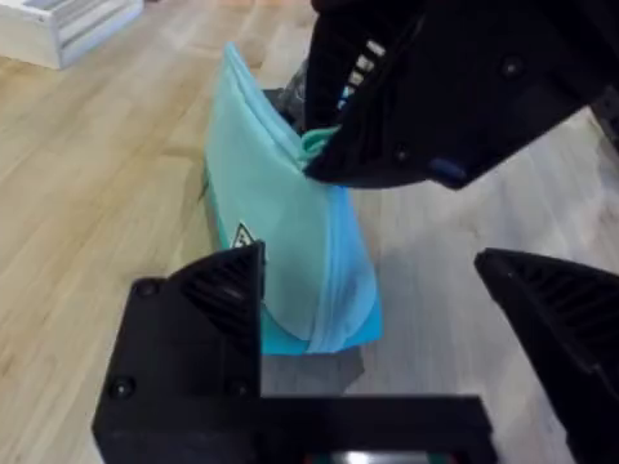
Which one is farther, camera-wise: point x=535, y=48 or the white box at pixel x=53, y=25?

the white box at pixel x=53, y=25

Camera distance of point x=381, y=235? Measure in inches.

approx. 14.4 in

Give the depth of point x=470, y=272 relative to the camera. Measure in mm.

approx. 351 mm

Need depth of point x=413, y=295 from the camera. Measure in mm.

approx. 321 mm

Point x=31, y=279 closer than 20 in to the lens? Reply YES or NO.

YES

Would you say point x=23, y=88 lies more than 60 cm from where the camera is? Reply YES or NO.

NO

